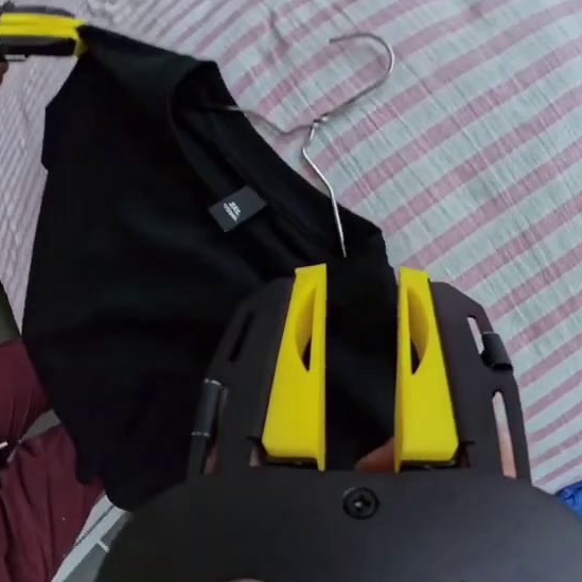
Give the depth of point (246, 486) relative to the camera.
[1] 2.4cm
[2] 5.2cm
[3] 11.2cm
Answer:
2
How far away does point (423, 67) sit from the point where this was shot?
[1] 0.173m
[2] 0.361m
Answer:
1
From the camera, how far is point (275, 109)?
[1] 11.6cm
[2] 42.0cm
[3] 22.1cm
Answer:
3
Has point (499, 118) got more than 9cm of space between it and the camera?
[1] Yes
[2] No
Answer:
1
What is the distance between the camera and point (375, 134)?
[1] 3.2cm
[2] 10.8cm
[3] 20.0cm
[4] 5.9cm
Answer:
3
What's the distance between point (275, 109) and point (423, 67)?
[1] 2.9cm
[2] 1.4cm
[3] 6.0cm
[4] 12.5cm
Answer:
4
